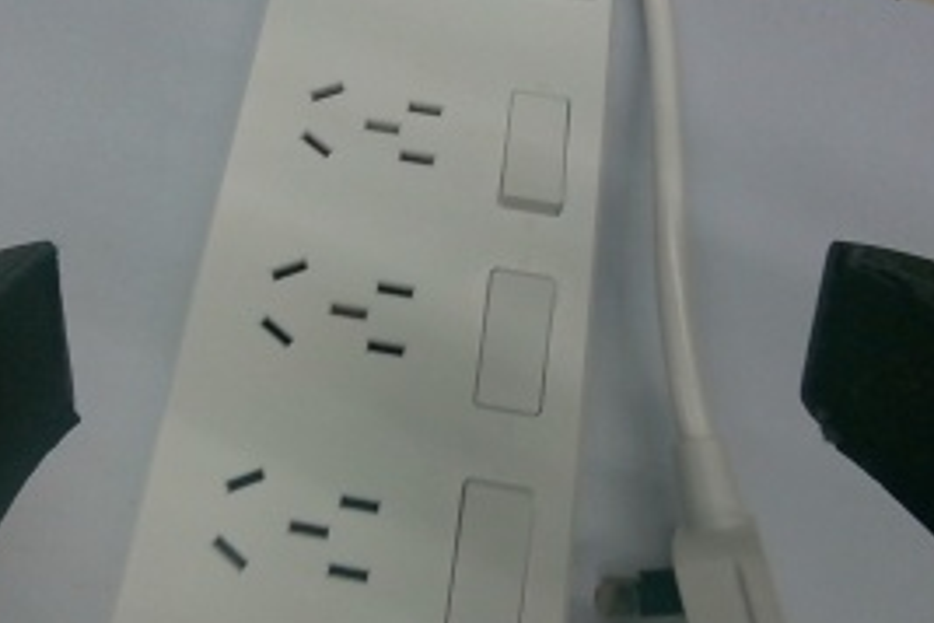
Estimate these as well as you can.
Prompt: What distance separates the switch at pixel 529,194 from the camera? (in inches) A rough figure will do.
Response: 7 inches.

